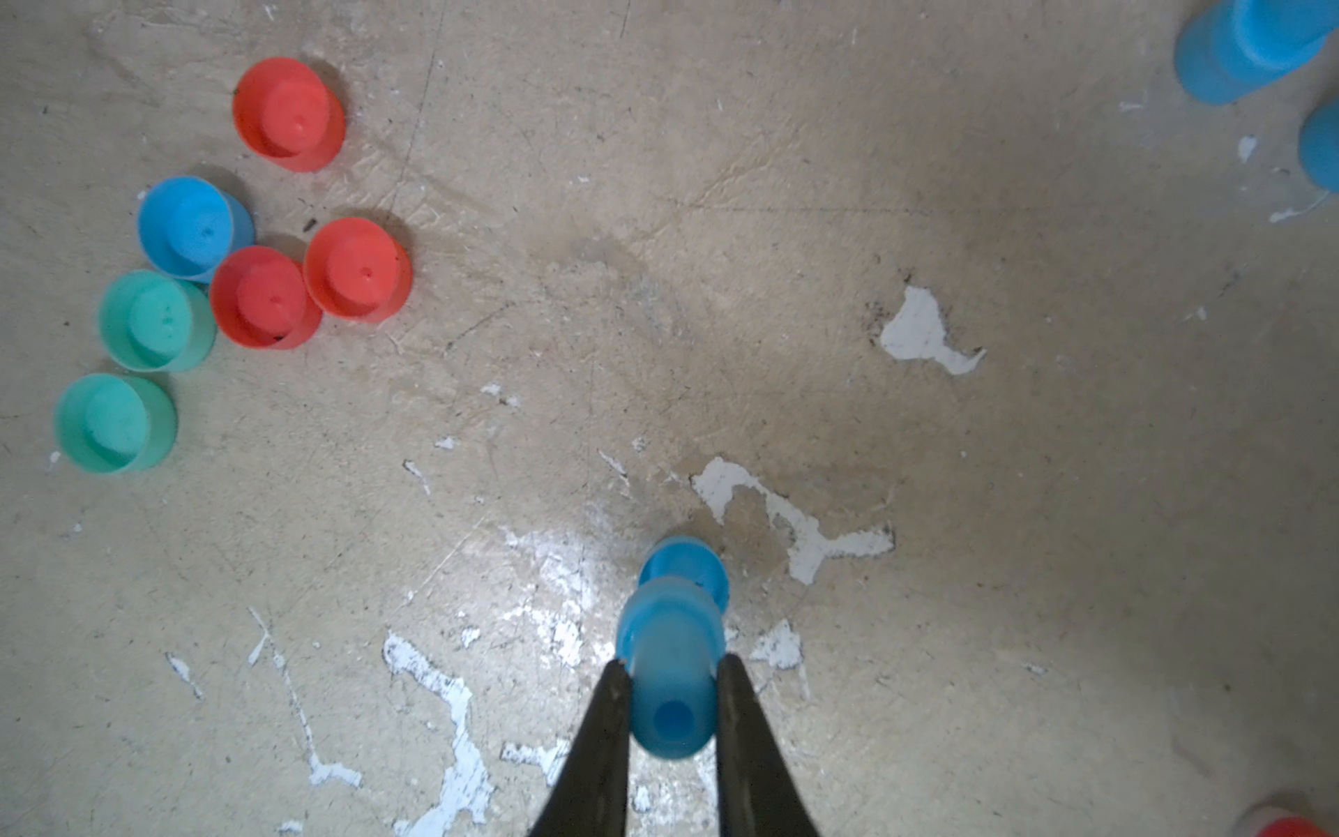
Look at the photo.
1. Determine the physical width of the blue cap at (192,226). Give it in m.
0.027
